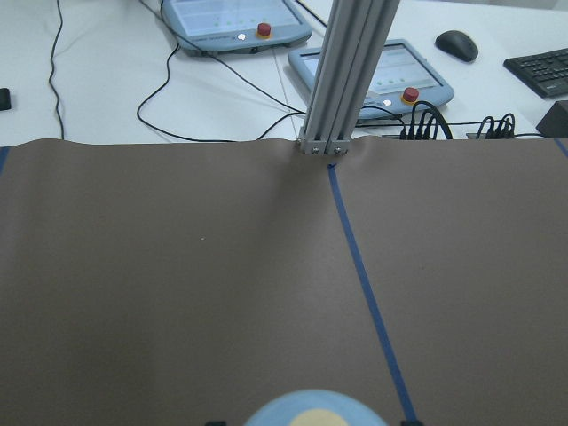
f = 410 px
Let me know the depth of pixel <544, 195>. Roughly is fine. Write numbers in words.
Fifty-seven centimetres.

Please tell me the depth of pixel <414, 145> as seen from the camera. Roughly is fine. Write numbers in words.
Fifty-nine centimetres.

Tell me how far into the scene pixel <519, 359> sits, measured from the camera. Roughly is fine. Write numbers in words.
Forty-two centimetres.

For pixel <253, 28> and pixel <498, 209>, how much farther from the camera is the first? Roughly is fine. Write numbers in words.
Thirty-one centimetres.

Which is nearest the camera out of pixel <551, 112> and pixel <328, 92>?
Pixel <328, 92>.

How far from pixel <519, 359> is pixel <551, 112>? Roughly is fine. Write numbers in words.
Fifty-nine centimetres.

